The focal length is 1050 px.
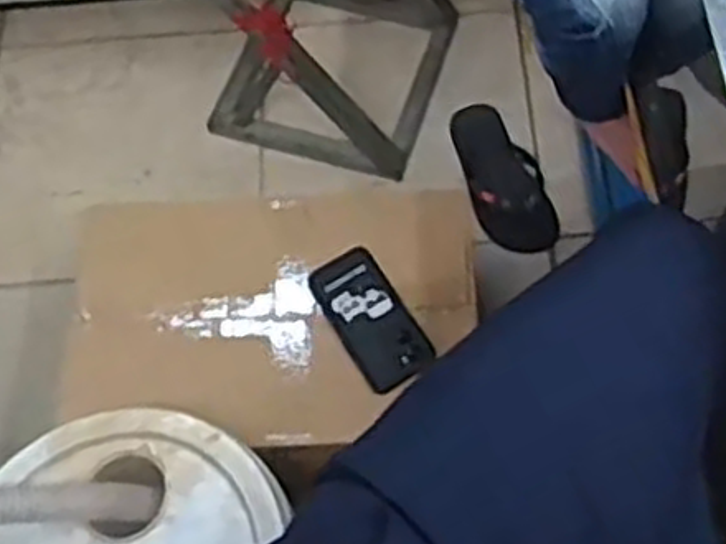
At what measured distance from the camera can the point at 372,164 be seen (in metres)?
1.425

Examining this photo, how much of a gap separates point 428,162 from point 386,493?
0.932 metres

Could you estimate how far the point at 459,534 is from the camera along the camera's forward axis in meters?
0.604

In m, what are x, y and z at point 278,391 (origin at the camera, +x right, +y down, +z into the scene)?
(-0.083, 0.120, 1.179)

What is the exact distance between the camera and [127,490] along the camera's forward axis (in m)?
1.031

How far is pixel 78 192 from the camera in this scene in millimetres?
1535

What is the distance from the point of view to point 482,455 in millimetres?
615

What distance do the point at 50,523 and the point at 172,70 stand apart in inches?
29.96

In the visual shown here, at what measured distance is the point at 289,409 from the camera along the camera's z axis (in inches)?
46.23

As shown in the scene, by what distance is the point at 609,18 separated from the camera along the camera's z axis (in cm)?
83.3

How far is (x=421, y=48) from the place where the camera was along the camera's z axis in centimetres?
150.3

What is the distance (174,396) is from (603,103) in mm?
552

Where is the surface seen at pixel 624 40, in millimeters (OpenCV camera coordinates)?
(230, -204, 878)

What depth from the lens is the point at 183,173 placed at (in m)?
1.527

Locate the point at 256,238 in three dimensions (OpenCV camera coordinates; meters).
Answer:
(-0.115, -0.046, 1.243)
